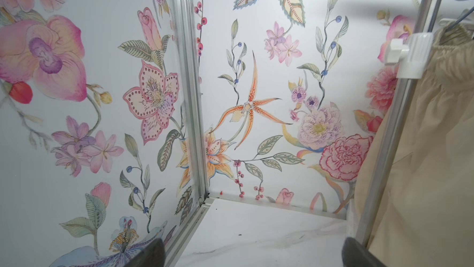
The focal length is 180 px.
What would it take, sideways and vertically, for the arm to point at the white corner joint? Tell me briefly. 198 millimetres to the right and 82 millimetres up, roughly.
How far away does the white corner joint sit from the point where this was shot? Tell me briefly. 227 millimetres.
